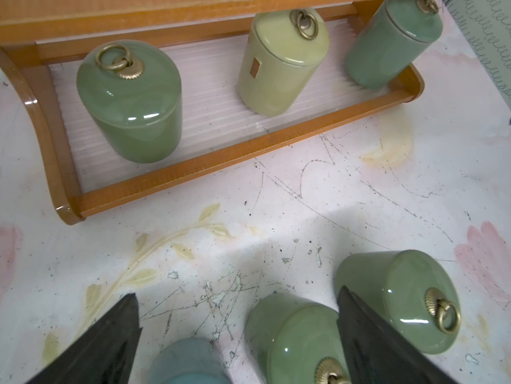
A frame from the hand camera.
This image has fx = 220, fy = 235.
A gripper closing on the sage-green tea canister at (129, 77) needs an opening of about 7.2cm.
